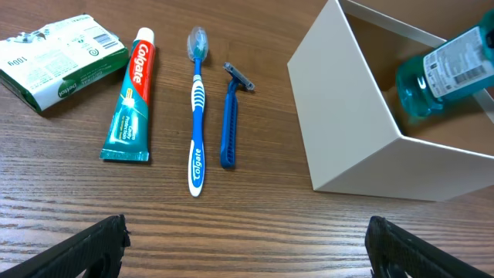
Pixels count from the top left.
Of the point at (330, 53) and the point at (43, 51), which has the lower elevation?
the point at (43, 51)
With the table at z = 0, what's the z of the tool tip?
~10.3 cm
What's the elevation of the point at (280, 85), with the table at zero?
~0.0 cm
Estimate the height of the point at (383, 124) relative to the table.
~9.3 cm
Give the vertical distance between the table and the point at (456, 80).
~9.9 cm
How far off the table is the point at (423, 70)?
~8.2 cm
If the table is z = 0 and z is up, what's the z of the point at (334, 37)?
~8.5 cm
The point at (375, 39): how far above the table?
~7.2 cm
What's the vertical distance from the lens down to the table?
~19.5 cm
